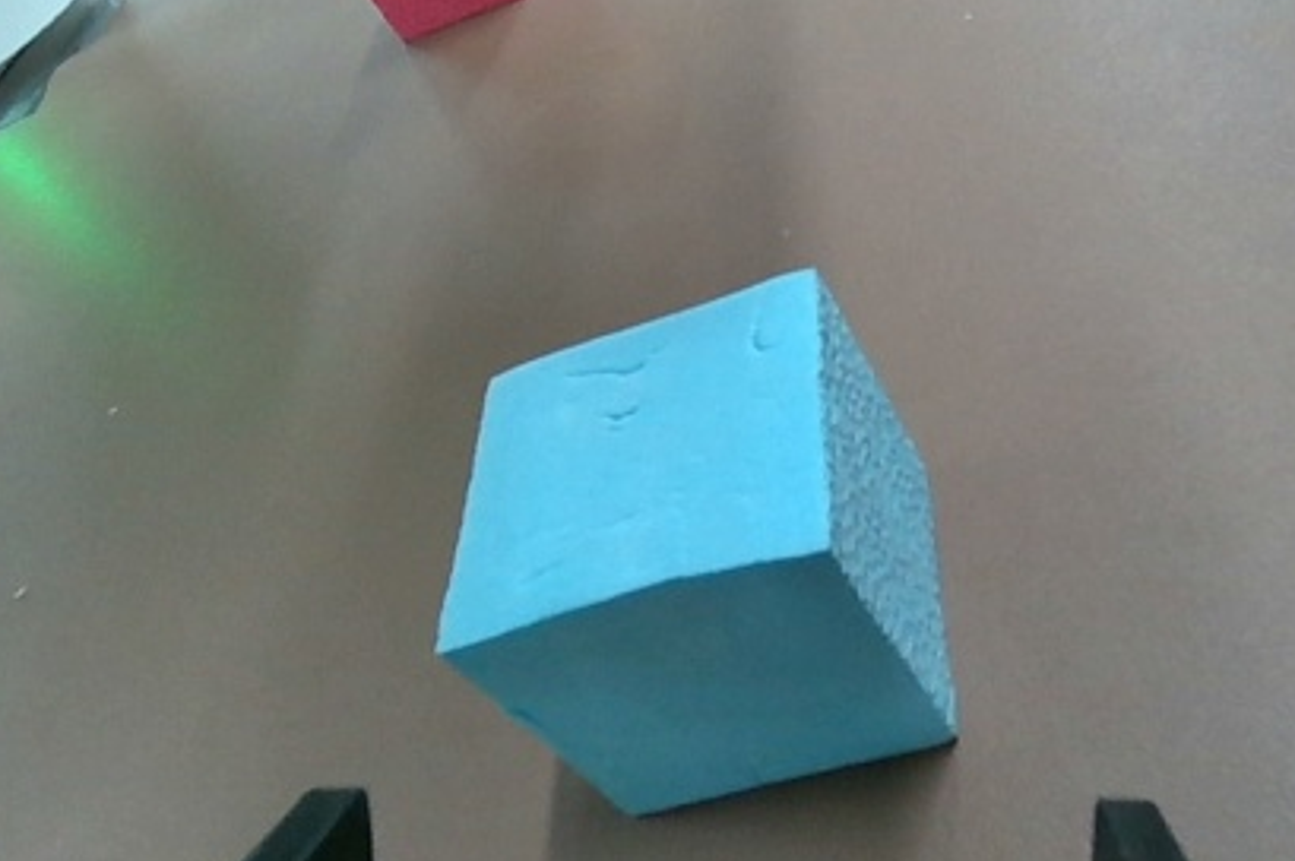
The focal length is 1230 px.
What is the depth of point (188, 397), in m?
0.369
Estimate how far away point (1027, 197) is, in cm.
28.8
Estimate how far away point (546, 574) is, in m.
0.182
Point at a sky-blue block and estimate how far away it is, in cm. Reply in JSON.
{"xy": [694, 596], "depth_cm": 17.4}
